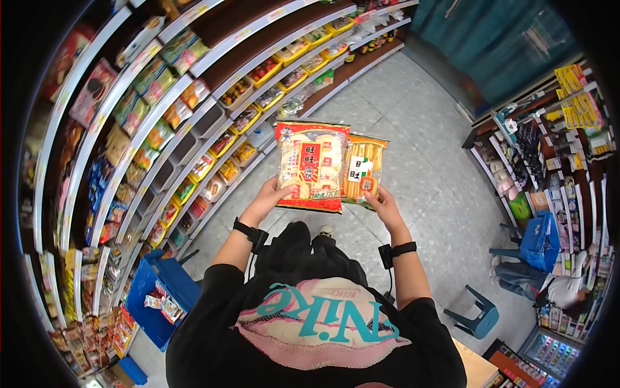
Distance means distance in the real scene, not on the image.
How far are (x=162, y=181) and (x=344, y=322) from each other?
3.317 ft

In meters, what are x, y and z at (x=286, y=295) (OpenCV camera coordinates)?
(-0.051, 0.149, 0.283)

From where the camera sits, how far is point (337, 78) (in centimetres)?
137.1

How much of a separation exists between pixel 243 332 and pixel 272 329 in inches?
1.55

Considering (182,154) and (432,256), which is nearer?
(182,154)

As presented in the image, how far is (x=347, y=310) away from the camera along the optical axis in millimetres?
278

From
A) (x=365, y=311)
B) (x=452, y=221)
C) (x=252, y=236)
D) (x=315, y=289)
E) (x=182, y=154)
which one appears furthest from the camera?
(x=452, y=221)

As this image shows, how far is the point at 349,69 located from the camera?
138.6 centimetres

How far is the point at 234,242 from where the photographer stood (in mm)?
421

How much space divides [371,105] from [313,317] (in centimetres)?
160.5

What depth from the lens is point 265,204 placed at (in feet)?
1.571

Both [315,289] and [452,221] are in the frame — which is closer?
[315,289]

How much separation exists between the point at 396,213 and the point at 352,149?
8.36 inches

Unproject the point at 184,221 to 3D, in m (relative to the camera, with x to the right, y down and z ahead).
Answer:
(-1.008, 0.159, 1.238)

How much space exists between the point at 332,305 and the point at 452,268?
168.3cm

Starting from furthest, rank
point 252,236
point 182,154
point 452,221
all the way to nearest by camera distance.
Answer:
point 452,221 → point 182,154 → point 252,236

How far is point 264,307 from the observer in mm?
260

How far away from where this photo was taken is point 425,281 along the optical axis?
39.8 cm

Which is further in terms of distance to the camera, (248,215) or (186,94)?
(186,94)

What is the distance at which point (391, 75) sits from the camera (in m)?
1.460

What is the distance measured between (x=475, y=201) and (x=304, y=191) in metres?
1.731

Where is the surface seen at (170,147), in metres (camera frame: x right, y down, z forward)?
(-0.617, -0.219, 0.634)

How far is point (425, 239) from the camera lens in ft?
4.596
